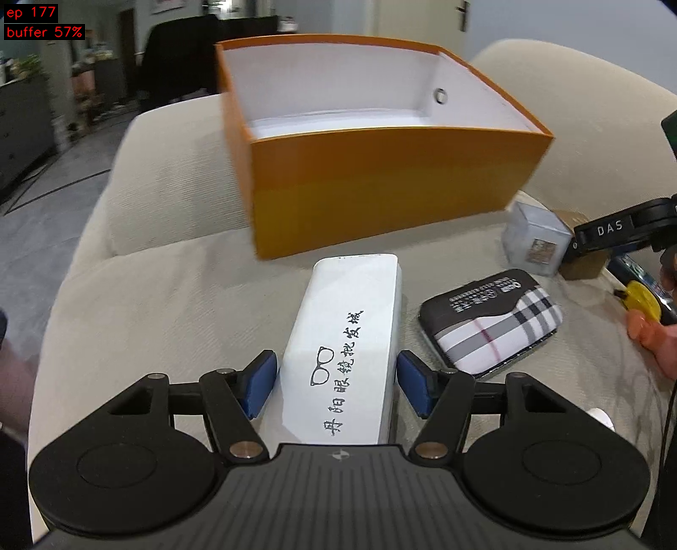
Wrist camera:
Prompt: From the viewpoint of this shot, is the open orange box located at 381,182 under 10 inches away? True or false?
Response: true

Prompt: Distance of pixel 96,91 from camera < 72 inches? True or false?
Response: false

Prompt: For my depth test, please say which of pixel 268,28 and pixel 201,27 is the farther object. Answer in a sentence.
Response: Pixel 268,28 sits farther back.

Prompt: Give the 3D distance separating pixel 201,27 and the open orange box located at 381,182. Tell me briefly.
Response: approx 75.2 inches

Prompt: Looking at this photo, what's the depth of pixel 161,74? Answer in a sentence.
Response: The camera is 52.1 inches from pixel 161,74.

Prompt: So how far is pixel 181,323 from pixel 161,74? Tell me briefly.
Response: About 74.7 inches apart.

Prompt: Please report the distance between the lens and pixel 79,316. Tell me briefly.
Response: Looks like 7.5 inches.

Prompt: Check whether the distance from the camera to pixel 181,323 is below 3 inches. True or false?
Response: false

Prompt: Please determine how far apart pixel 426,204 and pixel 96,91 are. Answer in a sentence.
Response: My estimate is 192.5 inches.

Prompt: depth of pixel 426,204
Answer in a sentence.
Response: The camera is 9.8 inches from pixel 426,204.

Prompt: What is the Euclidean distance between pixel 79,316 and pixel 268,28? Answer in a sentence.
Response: It's about 99.9 inches.

